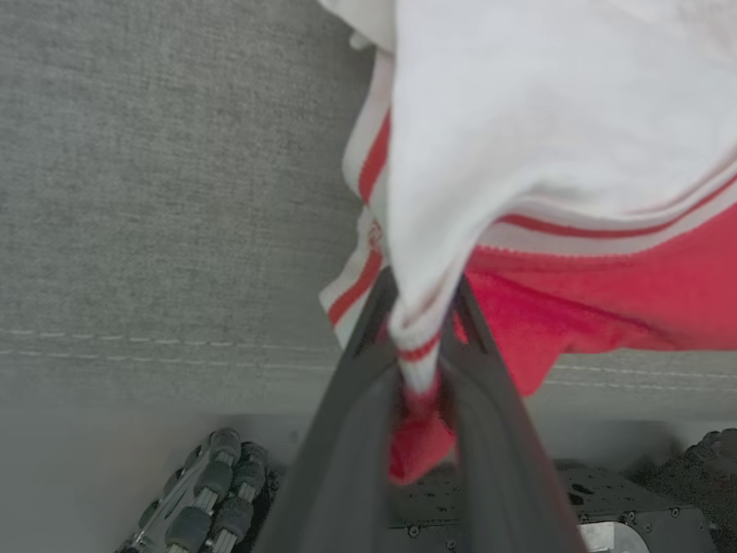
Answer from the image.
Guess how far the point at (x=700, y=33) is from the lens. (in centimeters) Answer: About 13.9 centimeters
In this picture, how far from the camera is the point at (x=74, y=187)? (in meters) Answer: About 0.123 meters
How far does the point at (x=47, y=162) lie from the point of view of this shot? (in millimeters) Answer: About 120 millimeters
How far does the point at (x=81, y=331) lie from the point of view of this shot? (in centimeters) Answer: About 14.0 centimeters
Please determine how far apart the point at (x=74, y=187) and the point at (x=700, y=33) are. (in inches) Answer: About 7.1 inches
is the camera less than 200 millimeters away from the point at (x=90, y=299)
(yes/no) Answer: Yes
